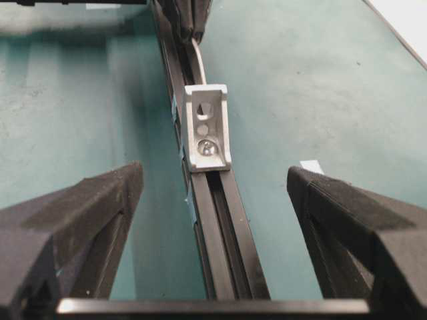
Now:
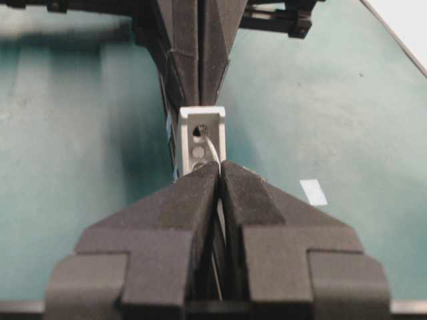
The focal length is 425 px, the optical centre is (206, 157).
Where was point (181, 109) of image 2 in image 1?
[186, 86]
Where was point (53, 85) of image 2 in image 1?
[62, 76]
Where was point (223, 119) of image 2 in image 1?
[225, 97]
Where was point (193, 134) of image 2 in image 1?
[197, 112]
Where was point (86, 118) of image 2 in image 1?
[95, 106]
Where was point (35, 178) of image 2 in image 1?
[48, 162]
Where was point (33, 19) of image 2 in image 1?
[42, 16]
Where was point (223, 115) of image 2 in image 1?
[225, 92]
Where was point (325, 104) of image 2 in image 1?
[324, 91]
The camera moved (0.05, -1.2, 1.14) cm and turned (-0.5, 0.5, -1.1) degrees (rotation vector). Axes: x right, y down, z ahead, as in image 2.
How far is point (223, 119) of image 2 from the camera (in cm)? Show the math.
Match in image 1: (225, 97)
Lens distortion: small
Corrected for the turn = (225, 97) rotated by (0.5, -0.5, 1.1) degrees = (222, 94)
Shift in y = 94 - 119 = -25 px
Pixels from centre = 94 - 157 = -63 px
Depth = (focal length * move down - pixels from centre * move ahead) / shift = (425 * (-1.2) - (-63) * 1.14) / (-25) = (-510 - (-71.82)) / (-25) = -438.18 / (-25) = 17.5 cm
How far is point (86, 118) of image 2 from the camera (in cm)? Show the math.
Match in image 1: (95, 106)
Lens distortion: small
Corrected for the turn = (95, 106) rotated by (0.5, -0.5, 1.1) degrees = (92, 100)
Shift in y = 100 - 118 = -18 px
Pixels from centre = 100 - 157 = -57 px
Depth = (focal length * move down - pixels from centre * move ahead) / shift = (425 * (-1.2) - (-57) * 1.14) / (-18) = (-510 - (-64.98)) / (-18) = -445.02 / (-18) = 24.7 cm
